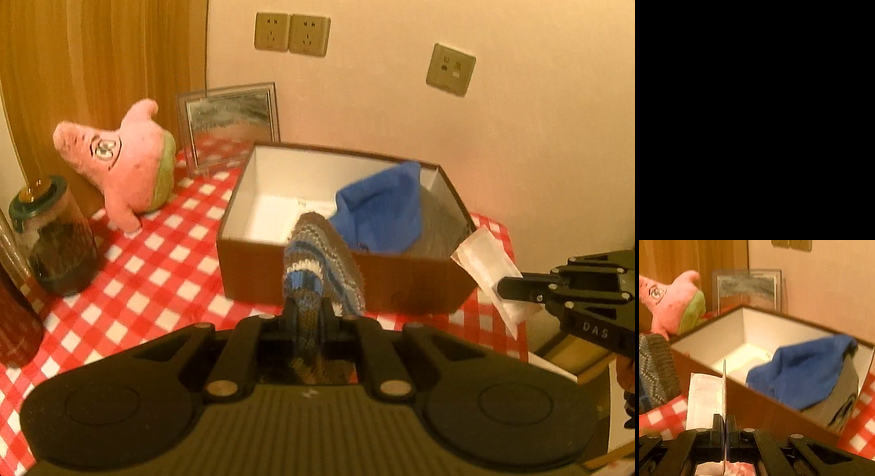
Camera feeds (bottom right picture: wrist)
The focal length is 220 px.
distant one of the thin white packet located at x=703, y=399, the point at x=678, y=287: the point at x=678, y=287
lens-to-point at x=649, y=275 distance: 0.597 m
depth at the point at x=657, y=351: 0.241 m
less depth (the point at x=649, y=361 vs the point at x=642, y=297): the point at x=649, y=361
